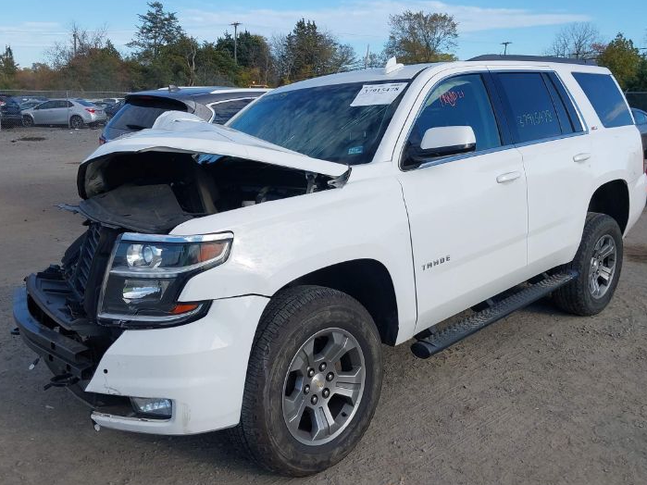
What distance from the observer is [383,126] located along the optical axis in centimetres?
366

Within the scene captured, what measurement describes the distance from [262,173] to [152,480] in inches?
69.6

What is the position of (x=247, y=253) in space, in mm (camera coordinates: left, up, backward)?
(331, -46, -2747)

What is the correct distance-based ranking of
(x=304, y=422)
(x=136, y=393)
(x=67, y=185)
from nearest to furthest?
(x=136, y=393) → (x=304, y=422) → (x=67, y=185)

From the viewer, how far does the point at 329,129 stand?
3.94m

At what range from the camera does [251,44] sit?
62.8m

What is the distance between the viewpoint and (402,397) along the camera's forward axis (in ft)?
13.1

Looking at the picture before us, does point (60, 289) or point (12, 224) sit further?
point (12, 224)

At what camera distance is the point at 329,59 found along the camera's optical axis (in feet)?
163

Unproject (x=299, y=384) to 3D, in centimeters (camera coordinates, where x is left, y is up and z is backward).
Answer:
(12, -69, -306)

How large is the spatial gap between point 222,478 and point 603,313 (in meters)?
3.74

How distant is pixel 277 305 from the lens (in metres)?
2.92

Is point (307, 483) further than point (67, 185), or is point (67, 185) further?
point (67, 185)

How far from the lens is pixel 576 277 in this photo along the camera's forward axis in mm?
4931

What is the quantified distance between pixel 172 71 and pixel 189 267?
52330 mm

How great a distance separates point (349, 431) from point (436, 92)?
2.09 m

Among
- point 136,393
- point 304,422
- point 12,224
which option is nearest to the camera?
point 136,393

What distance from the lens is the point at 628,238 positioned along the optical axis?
28.0ft

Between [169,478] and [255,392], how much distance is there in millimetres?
780

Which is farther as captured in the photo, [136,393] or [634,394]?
[634,394]

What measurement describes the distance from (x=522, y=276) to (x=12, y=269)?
16.6 ft

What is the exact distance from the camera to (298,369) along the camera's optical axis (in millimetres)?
3051

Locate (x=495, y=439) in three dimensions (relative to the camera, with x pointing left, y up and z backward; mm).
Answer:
(-937, -1071, -3493)
